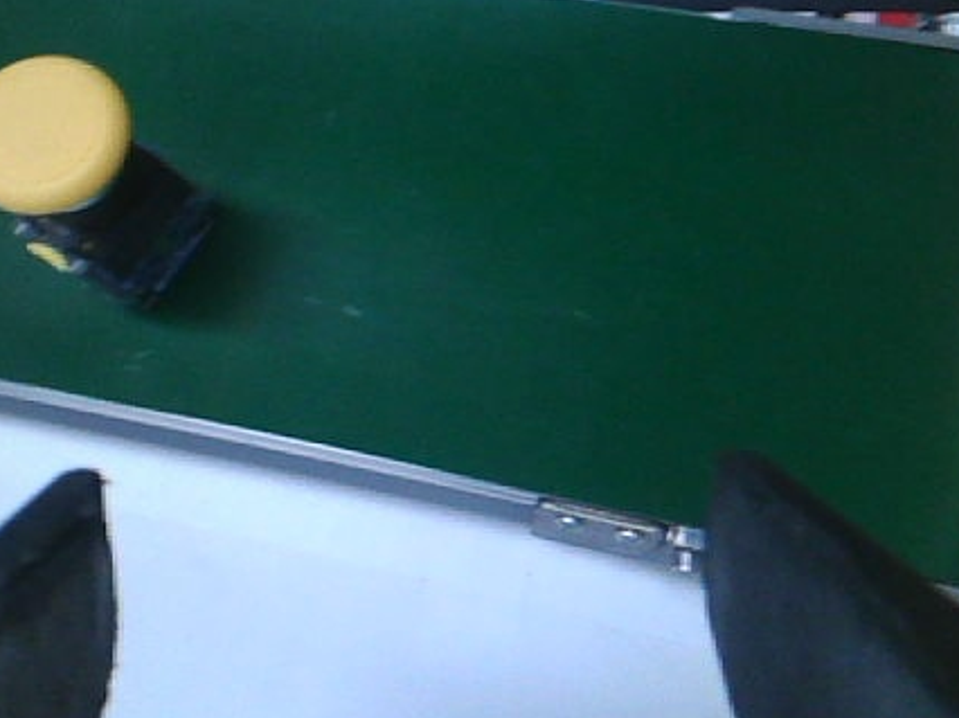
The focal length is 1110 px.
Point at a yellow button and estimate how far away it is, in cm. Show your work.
Pixel: (43, 136)
Edges: (45, 57), (45, 212)
Span in pixels = 212 - 57 = 155 px
Physical span ≈ 3.5 cm
Distance = focal length × physical span / span in pixels = 1110 × 3.5 / 155 = 25.1 cm
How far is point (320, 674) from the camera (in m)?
0.34
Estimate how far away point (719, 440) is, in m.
0.29
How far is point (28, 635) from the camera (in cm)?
9.2
